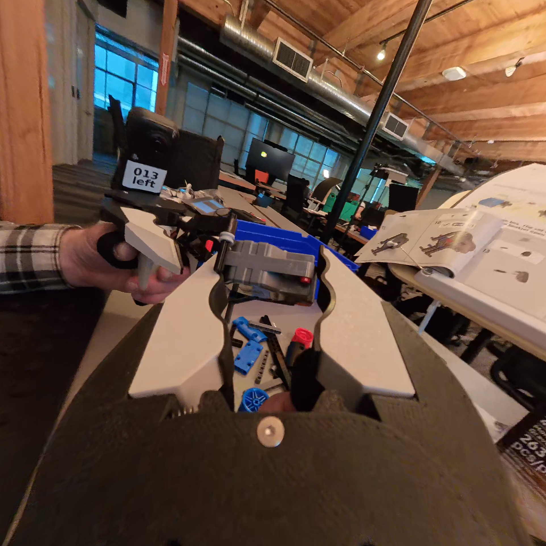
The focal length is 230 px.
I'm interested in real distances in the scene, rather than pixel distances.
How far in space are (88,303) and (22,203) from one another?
0.397 m

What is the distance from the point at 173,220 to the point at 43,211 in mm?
558

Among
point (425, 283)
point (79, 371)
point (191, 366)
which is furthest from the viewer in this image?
point (425, 283)

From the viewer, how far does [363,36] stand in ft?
10.721

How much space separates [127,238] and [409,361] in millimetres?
195

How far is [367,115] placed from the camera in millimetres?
4862

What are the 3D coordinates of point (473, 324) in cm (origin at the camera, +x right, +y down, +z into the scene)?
(231.2, 59.1, 264.3)

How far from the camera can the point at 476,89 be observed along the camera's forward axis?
13.159 ft

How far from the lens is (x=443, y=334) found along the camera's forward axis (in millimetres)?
1806

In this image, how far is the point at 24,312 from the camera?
24.2 cm

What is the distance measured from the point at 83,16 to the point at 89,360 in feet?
20.650

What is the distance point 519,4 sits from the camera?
2526mm

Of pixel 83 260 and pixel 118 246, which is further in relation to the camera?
pixel 83 260

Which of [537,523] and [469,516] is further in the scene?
[537,523]

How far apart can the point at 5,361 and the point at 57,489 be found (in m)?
0.240

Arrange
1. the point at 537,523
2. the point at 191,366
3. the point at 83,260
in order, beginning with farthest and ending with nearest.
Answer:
the point at 83,260, the point at 537,523, the point at 191,366

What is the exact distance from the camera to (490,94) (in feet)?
12.564

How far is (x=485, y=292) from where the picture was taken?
27.9cm

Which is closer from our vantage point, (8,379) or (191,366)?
(191,366)

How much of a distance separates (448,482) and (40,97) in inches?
30.96

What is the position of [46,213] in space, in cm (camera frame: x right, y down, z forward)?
(-56.0, -14.6, 56.8)

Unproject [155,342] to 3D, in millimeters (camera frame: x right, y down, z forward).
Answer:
(-37, 22, 73)

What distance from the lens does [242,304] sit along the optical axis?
0.429 meters
